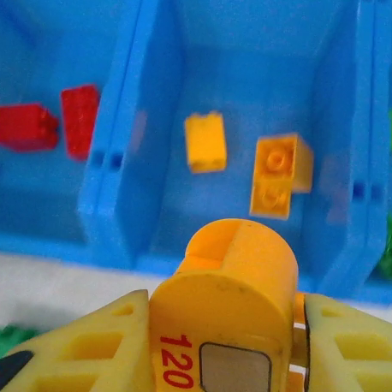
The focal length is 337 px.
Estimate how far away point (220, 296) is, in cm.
7.4
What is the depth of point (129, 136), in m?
0.199
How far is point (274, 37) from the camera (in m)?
0.308
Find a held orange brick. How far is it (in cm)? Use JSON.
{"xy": [235, 264], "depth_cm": 7.6}
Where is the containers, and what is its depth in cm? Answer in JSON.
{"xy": [120, 161], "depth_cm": 19.7}
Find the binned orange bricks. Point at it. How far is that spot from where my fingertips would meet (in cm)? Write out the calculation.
Where the fingertips would meet: at (228, 314), depth ≈ 9.3 cm
Binned orange bricks: at (282, 174), depth ≈ 26.4 cm
Ahead = object depth - fingertip depth = 26.4 - 9.3 = 17.1 cm
Right of the fingertips ≈ 4.6 cm
Down from the fingertips ≈ -4.6 cm
Distance = √(ahead² + right² + down²) = √(17.1² + 4.6² + (-4.6)²) = 18.3 cm
